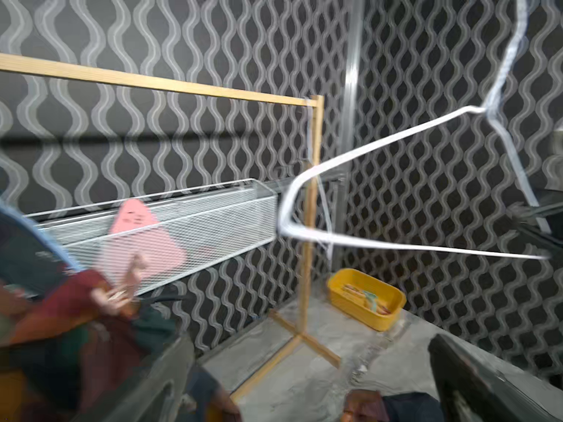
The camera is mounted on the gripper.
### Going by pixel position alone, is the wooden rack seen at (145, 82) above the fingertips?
yes

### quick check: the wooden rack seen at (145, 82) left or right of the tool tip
left

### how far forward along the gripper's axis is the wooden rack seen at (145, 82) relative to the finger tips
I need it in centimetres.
24.1 centimetres

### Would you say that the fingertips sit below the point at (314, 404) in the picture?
no

